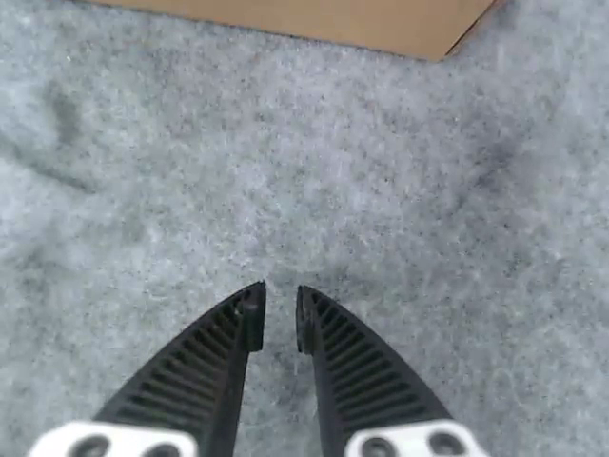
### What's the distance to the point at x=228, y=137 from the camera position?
18.1 cm

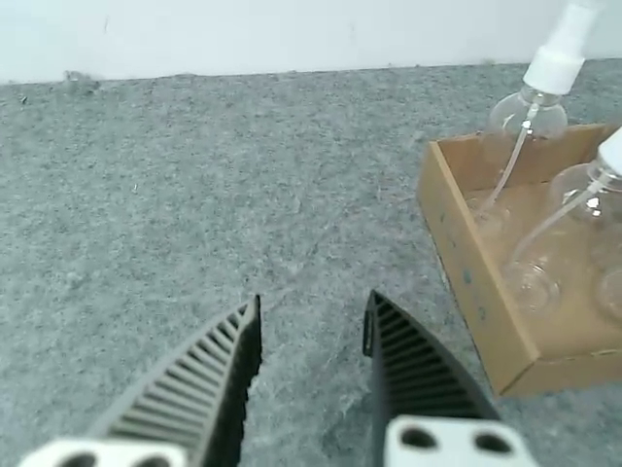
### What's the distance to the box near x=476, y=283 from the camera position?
26.9 cm

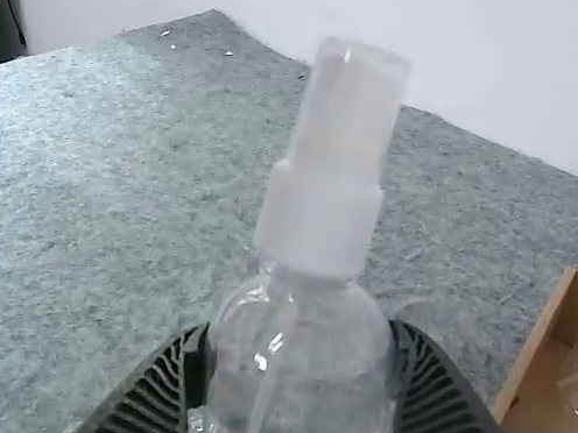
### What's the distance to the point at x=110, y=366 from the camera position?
25.6 cm

